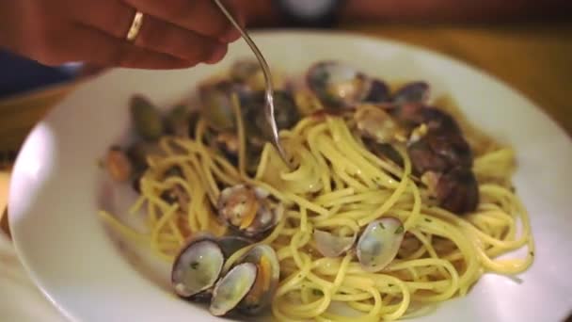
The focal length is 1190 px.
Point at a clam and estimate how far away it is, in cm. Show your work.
Location: (248, 210)
Opposite edges: (218, 201), (278, 219)
Size in the image = √((278 - 218)² + (219 - 201)²) = 63 px
Real size ≈ 3.2 cm
Depth = focal length × real size / size in the image = 1190 × 3.2 / 63 = 60.4 cm
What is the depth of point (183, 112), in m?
0.70
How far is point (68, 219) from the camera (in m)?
0.60
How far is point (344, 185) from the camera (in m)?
0.64
